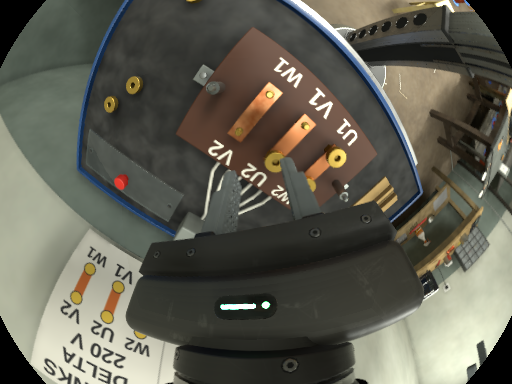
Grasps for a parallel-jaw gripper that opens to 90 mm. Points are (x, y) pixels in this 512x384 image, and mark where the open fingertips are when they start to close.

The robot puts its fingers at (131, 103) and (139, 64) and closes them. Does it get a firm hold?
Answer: Yes

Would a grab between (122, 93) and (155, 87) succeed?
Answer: Yes

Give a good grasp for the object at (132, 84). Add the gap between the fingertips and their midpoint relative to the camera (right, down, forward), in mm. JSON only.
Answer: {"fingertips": [[137, 99], [138, 69]], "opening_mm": 47, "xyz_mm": [-171, -155, 171]}

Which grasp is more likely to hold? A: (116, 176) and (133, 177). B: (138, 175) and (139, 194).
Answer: A

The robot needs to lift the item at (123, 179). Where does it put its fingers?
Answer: [[118, 168], [132, 187]]

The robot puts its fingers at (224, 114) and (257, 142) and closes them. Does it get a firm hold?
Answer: Yes

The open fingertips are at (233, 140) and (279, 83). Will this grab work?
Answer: Yes

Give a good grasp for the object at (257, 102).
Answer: [[239, 101], [267, 122]]

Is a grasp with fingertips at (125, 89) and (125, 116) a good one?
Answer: No

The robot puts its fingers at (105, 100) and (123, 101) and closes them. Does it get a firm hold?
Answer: Yes

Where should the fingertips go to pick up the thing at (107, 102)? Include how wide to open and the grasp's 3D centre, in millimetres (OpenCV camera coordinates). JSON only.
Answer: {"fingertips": [[112, 89], [115, 117]], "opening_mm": 49, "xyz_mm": [-227, -142, 180]}

